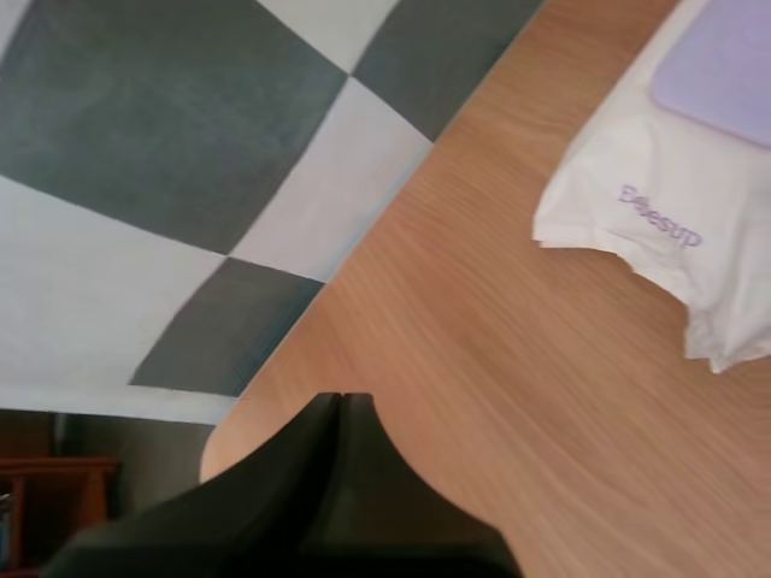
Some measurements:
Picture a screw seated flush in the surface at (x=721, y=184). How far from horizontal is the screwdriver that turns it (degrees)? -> 59 deg
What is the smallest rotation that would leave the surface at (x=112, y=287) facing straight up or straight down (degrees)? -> 89 deg
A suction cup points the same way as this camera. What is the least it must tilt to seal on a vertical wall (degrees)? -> 46 deg
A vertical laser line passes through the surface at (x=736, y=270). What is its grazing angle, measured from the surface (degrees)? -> 50 deg
